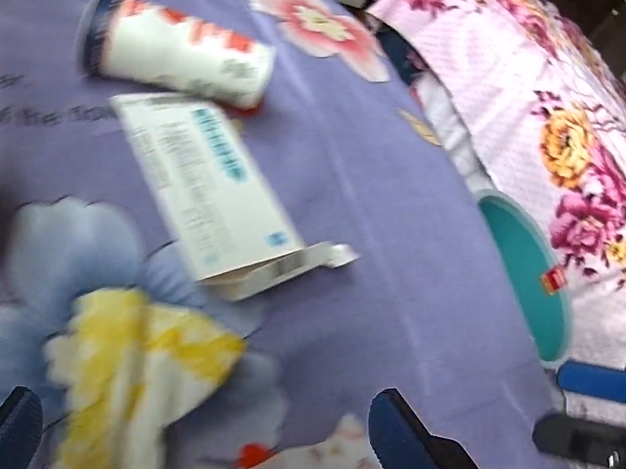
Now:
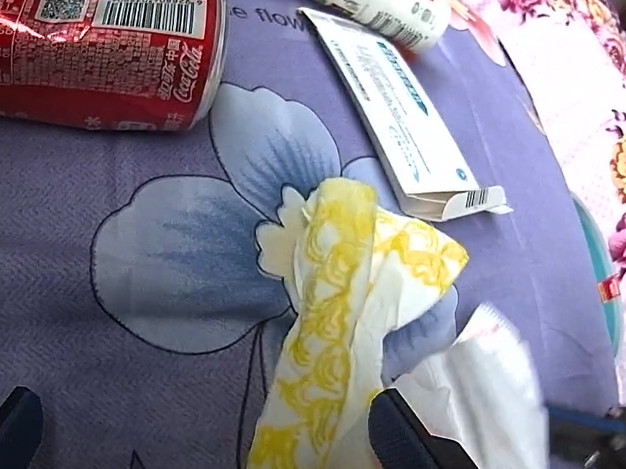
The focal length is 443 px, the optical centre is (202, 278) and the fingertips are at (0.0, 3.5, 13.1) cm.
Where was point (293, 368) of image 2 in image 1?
out of view
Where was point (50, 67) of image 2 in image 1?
out of view
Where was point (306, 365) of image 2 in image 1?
[71, 466]
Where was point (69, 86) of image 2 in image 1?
out of view
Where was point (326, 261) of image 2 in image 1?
[85, 374]
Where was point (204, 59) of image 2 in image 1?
out of view
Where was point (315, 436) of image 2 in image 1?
out of view
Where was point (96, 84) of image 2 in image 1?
out of view
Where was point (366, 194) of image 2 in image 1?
[129, 300]
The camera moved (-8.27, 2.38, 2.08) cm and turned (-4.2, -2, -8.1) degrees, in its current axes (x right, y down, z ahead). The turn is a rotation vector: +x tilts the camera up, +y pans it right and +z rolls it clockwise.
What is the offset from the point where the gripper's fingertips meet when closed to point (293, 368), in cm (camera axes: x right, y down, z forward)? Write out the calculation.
Same point in image 1: out of view, so can't triangulate
Estimated depth ≈ 12.8 cm
Right of the camera = (x - centre x) · depth / focal length = (293 - 202) · 12.8 / 443 = 2.6 cm
Down from the camera = (y - centre y) · depth / focal length = (368 - 278) · 12.8 / 443 = 2.6 cm
From the fingertips = (right, down, depth) - fingertips = (2.6, 2.6, 12.8) - (0.0, 3.5, 13.1) = (2.6, -0.9, -0.3) cm
Would the fingertips close on that exact spot? maybe
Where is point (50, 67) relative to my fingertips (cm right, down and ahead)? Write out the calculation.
Same point in image 1: out of view, so can't triangulate
Estimated depth ≈ 11.6 cm
Right of the camera ≈ -4.5 cm
Down from the camera ≈ -6.3 cm
From the fingertips = (right, down, depth) - fingertips = (-4.5, -6.3, 11.6) - (0.0, 3.5, 13.1) = (-4.5, -9.8, -1.5) cm
Would the fingertips close on that exact spot? no
